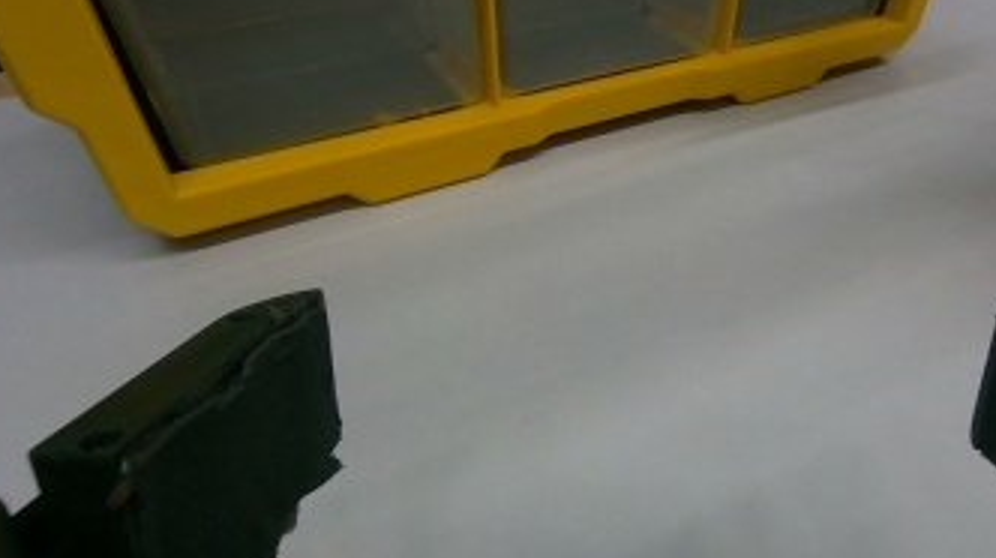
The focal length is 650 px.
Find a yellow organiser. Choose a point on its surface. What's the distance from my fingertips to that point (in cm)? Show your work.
Where the fingertips would meet: pixel (649, 337), depth ≈ 11.4 cm
Yellow organiser: pixel (277, 73), depth ≈ 22.1 cm
Ahead = object depth - fingertip depth = 22.1 - 11.4 = 10.7 cm
Right of the fingertips ≈ -11.8 cm
Down from the fingertips ≈ -8.3 cm
Straight-line distance = √(ahead² + right² + down²) = √(10.7² + (-11.8)² + (-8.3)²) = 18.0 cm
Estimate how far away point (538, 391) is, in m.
0.188
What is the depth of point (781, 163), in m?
0.289
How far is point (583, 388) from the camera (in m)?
0.189
